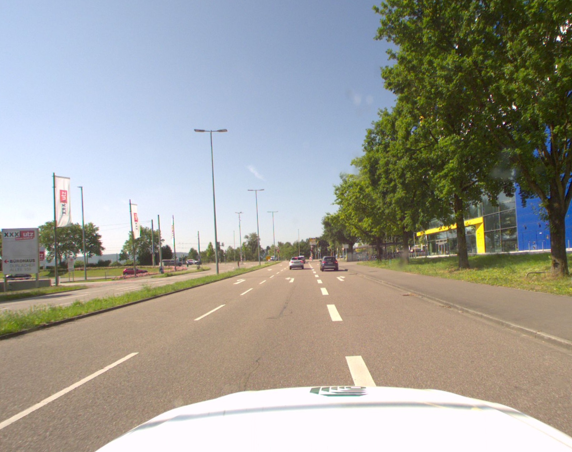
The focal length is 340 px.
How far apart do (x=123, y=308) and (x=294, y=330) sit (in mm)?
7433

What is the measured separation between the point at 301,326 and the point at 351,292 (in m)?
7.44

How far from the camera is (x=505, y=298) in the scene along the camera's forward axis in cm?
892

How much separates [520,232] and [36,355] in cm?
4437

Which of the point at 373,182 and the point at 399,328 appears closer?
the point at 399,328

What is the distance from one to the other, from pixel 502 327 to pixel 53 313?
36.1 ft

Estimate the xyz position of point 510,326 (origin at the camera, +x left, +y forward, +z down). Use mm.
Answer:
(-4554, 6273, 1985)

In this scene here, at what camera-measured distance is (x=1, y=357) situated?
630 cm

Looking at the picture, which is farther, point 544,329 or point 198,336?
point 198,336

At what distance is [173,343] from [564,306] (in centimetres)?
852

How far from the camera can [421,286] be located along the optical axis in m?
13.7

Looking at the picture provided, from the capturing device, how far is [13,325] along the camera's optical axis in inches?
333

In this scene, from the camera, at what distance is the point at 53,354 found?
6273mm

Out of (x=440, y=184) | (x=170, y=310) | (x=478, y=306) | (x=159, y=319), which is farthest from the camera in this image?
(x=440, y=184)

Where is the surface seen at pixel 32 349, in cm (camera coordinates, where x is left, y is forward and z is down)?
(454, 683, 225)

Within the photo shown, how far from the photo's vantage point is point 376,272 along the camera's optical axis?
2578cm

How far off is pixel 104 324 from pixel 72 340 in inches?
70.2

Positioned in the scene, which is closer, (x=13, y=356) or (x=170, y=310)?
(x=13, y=356)

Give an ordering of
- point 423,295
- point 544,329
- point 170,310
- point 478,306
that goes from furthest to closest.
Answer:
point 423,295
point 170,310
point 478,306
point 544,329

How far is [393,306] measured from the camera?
383 inches

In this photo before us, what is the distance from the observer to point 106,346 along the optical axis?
6591 millimetres

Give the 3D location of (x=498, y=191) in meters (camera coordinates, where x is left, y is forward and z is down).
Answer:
(-15.36, 23.20, -2.50)

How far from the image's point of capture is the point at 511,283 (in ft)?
37.7
